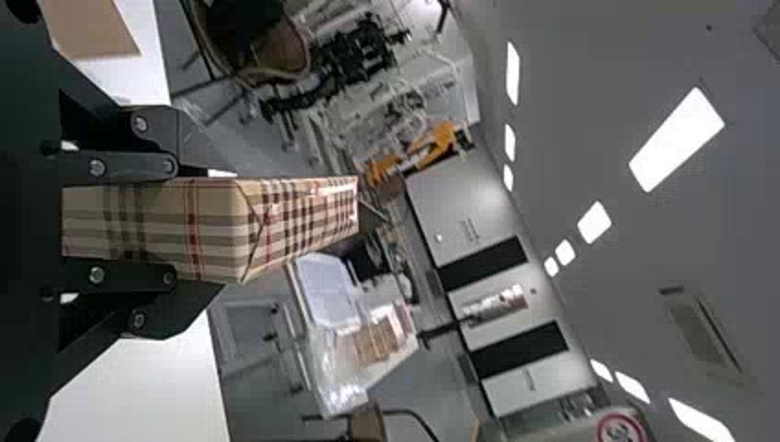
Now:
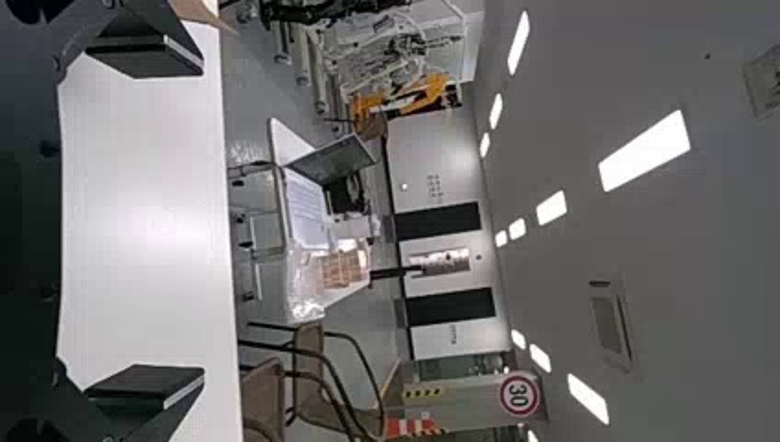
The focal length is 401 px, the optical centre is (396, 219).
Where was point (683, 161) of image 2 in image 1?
[721, 139]
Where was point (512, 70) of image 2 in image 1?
[514, 100]
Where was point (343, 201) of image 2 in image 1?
[367, 267]
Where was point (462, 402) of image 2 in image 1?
out of view
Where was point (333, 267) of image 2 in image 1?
[367, 342]
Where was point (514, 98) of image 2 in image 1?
[524, 127]
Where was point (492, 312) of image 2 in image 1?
[563, 346]
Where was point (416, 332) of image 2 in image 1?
[489, 386]
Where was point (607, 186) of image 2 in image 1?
[647, 186]
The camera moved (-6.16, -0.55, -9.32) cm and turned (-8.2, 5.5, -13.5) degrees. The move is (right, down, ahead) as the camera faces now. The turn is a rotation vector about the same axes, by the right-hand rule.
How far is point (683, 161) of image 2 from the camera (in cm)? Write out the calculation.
Match in image 1: (721, 139)
Lens distortion: small
Without the rotation = (721, 139) rotated by (8.2, -5.5, 13.5) degrees = (684, 157)
Parallax in y = 157 − 161 = -4 px, too small to triangulate
Depth ≈ 246.8 cm
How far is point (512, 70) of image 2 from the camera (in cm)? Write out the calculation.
Match in image 1: (514, 100)
Lens distortion: small
Without the rotation = (514, 100) rotated by (8.2, -5.5, 13.5) degrees = (510, 67)
Parallax in y = 67 − 70 = -3 px, too small to triangulate
Depth ≈ 601.1 cm
